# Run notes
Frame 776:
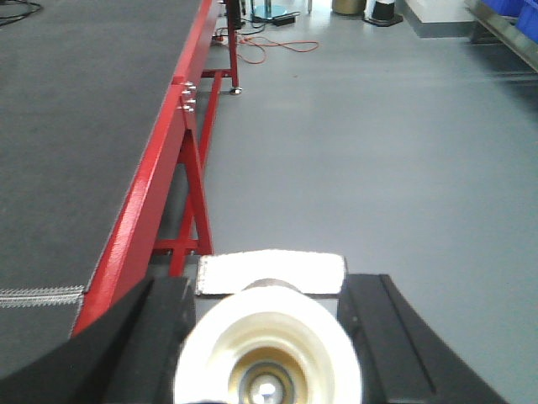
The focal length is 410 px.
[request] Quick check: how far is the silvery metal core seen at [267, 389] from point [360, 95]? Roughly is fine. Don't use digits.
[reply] Eight feet.
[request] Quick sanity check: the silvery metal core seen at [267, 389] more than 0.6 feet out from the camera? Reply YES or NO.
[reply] NO.
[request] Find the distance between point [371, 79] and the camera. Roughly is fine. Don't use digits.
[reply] Eight feet.
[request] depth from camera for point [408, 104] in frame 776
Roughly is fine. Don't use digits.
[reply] Seven feet.
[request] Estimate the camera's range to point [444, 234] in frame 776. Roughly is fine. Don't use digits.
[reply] Five feet.
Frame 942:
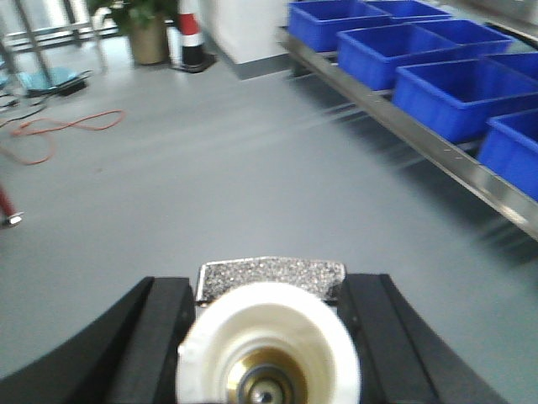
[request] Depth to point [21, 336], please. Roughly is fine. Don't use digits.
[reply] Four feet.
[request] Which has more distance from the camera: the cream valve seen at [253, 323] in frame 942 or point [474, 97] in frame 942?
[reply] Point [474, 97] in frame 942.
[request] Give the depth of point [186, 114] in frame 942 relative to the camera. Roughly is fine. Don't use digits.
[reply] Eight feet.
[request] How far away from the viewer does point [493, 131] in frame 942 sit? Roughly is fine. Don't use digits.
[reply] Four feet.
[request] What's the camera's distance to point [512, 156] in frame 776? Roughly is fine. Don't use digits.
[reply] Six feet.
